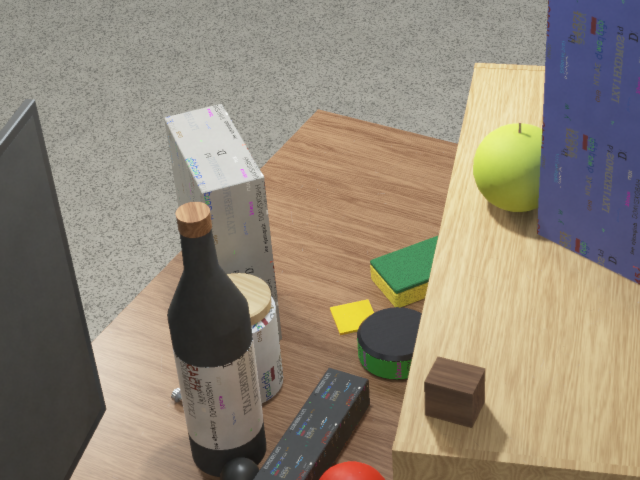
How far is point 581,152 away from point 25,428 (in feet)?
1.56

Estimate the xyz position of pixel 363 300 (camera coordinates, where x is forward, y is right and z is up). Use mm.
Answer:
(1500, 49, -69)

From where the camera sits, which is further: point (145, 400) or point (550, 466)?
point (145, 400)

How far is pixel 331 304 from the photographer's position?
1.50 meters

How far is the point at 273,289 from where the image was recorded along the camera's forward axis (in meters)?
1.42

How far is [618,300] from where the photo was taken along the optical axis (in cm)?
99.7

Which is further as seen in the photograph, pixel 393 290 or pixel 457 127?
pixel 457 127

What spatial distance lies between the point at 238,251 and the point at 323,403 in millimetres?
181

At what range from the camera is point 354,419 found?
4.399ft

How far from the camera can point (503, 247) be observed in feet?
3.46

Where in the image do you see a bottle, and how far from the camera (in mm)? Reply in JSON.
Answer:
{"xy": [214, 352], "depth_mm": 1205}

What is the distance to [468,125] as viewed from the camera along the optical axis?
3.922 ft

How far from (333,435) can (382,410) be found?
0.09 m

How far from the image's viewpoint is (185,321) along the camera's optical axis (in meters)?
1.20

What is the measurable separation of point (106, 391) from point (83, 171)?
1.79 metres

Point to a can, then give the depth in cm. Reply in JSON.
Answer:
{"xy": [388, 342], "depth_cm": 139.6}

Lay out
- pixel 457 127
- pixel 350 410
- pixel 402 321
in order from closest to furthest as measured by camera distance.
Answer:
pixel 350 410
pixel 402 321
pixel 457 127

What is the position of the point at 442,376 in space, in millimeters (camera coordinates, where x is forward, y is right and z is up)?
(899, 83, -93)

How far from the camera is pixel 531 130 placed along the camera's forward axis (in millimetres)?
1064
